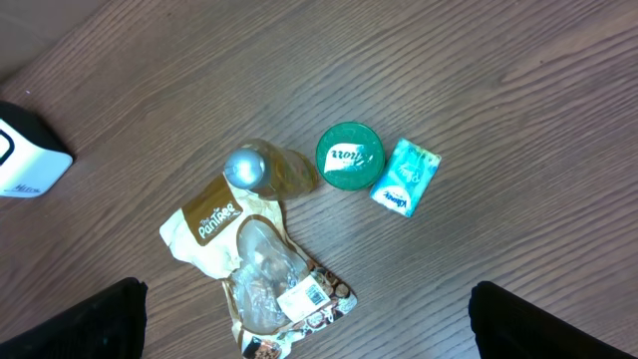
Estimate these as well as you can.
[request] What lateral offset do the fingertips have to make up to be aligned with the teal wipes packet, in cm?
[reply] 10.1 cm right
[request] Where's the green-lidded jar relative to the claw, left or right?
[reply] Right
[request] I want to know how far the teal wipes packet is from the camera. Measure in cm.
[reply] 34.9 cm
[request] Would the gripper still be short of the green-lidded jar after advancing 11 cm in the direction it points?
[reply] Yes
